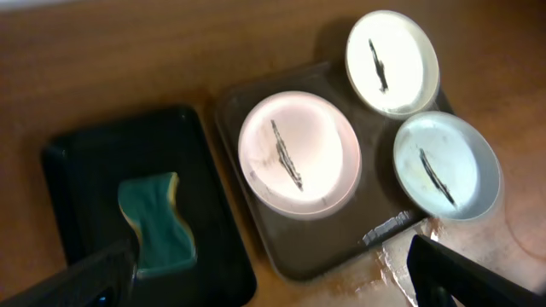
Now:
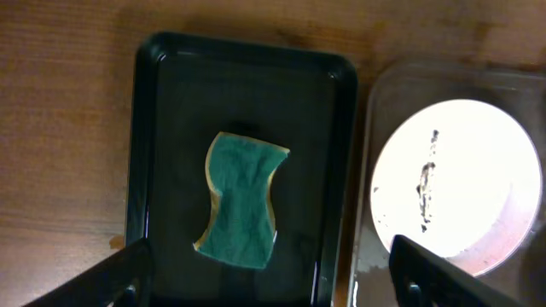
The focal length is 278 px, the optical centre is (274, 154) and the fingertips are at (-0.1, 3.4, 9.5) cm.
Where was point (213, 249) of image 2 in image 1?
[147, 264]
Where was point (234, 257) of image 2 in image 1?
[165, 262]
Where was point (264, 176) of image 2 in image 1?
[163, 196]
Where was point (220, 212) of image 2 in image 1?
[143, 236]
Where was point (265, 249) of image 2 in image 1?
[186, 246]
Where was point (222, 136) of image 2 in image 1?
[123, 184]
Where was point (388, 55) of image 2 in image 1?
[219, 92]
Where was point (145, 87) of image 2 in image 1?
[55, 176]
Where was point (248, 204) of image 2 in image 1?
[160, 220]
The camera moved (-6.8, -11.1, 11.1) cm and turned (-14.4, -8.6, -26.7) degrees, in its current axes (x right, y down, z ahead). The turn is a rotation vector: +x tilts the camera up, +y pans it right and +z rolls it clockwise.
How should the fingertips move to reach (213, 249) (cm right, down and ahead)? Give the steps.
Match in image 1: (147, 264)
Lens distortion: small
With the camera's turn undone = (147, 264) rotated by (14.4, 8.6, 26.7) degrees = (181, 135)
Shift in y = 135 - 249 = -114 px
Pixels from centre = 135 - 154 = -19 px
Depth = (focal length · move down - pixels from centre · move ahead) / shift = (278 · (-11.1) - (-19) · 11.1) / (-114) = (-3085.8 - (-210.9)) / (-114) = -2874.9 / (-114) = 25.2 cm
Right of the camera = (x - centre x) · depth / focal length = (213 - 274) · 25.2 / 278 = -5.5 cm
Down from the camera = (y - centre y) · depth / focal length = (249 - 154) · 25.2 / 278 = 8.6 cm
Offset = (right, down, depth) - fingertips = (-5.5, 8.6, 25.2) - (-0.1, 3.4, 9.5) = (-5.4, 5.2, 15.7) cm
Between the fingers? no
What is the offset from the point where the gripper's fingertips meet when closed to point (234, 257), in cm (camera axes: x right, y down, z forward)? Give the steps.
Match in image 1: (165, 262)
Lens distortion: small
With the camera's turn undone = (165, 262) rotated by (14.4, 8.6, 26.7) degrees = (195, 141)
Shift in y = 141 - 257 = -116 px
Pixels from centre = 141 - 154 = -13 px
Depth = (focal length · move down - pixels from centre · move ahead) / shift = (278 · (-11.1) - (-13) · 11.1) / (-116) = (-3085.8 - (-144.3)) / (-116) = -2941.5 / (-116) = 25.4 cm
Right of the camera = (x - centre x) · depth / focal length = (234 - 274) · 25.4 / 278 = -3.7 cm
Down from the camera = (y - centre y) · depth / focal length = (257 - 154) · 25.4 / 278 = 9.4 cm
Offset = (right, down, depth) - fingertips = (-3.7, 9.4, 25.4) - (-0.1, 3.4, 9.5) = (-3.6, 6.0, 15.9) cm
Between the fingers? no
